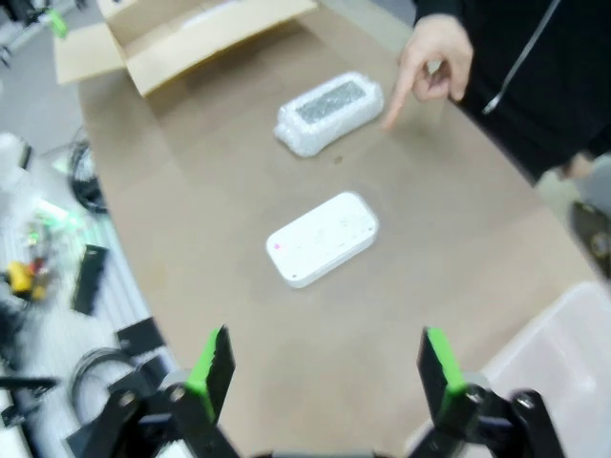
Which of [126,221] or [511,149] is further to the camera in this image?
[511,149]

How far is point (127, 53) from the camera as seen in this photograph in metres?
0.674

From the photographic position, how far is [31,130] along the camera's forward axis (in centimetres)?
193.0

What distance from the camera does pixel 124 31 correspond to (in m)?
0.658

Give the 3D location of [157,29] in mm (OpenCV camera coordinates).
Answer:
(-369, -516, 695)

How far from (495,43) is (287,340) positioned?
59.9 cm

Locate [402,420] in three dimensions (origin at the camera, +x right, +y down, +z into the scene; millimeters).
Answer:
(123, 233, 389)

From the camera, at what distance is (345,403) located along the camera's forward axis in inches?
15.89

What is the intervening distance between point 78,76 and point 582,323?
893 millimetres

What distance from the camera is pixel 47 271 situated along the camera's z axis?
66.1 cm

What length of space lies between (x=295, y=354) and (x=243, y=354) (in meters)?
0.068

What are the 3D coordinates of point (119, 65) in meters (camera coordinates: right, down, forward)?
(-0.341, -0.315, 0.516)

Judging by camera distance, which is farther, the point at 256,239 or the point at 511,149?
the point at 511,149

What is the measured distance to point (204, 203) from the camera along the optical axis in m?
0.513

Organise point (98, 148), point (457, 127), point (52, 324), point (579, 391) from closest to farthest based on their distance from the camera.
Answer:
point (579, 391) → point (457, 127) → point (98, 148) → point (52, 324)

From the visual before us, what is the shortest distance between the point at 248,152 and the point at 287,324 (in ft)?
0.904

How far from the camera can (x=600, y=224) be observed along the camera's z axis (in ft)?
4.259

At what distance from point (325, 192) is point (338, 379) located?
0.261 metres

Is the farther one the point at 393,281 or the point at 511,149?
the point at 511,149

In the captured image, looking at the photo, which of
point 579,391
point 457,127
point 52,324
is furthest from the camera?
point 52,324

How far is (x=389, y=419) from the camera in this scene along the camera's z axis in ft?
1.282

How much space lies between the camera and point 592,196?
4.557 ft

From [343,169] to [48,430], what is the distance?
0.841 meters
